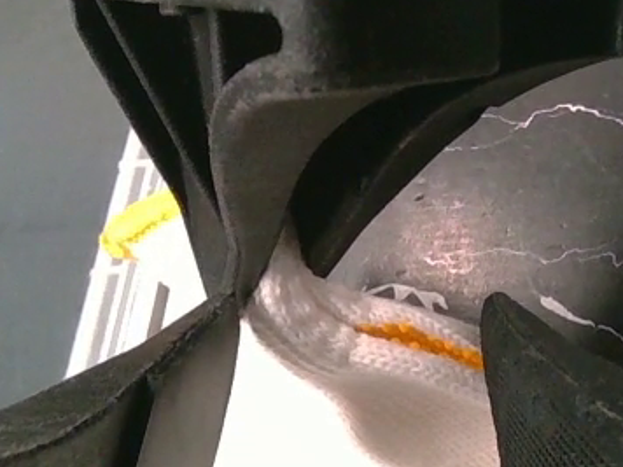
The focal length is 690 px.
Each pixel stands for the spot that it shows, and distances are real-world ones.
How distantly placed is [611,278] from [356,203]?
4.69 inches

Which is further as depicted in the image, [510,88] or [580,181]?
[580,181]

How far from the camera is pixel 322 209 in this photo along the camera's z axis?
0.138 meters

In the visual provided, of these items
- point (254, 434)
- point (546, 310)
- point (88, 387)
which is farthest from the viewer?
point (546, 310)

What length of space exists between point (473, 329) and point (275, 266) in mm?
51

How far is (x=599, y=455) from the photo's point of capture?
0.230ft

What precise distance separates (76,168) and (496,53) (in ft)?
1.102

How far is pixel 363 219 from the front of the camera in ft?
0.452

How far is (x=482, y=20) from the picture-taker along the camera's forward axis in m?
0.061

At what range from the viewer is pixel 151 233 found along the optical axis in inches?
6.94

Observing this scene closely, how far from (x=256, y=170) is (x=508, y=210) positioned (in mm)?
156

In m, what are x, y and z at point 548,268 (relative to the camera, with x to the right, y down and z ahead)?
(0.078, 0.012, 0.221)

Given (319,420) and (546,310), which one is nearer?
(319,420)

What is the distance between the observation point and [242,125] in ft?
0.261

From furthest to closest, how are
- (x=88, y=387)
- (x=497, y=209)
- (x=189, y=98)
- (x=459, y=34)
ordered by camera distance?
(x=497, y=209)
(x=189, y=98)
(x=88, y=387)
(x=459, y=34)

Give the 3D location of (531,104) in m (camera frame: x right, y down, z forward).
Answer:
(0.080, -0.047, 0.243)

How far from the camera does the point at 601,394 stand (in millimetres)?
82

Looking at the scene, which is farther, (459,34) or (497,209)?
(497,209)

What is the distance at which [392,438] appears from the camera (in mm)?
161

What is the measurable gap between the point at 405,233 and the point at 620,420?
18.3cm

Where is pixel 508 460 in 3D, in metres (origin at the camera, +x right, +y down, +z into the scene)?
(0.034, 0.039, 0.115)

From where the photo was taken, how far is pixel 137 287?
320 mm

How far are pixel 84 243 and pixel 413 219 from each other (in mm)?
174
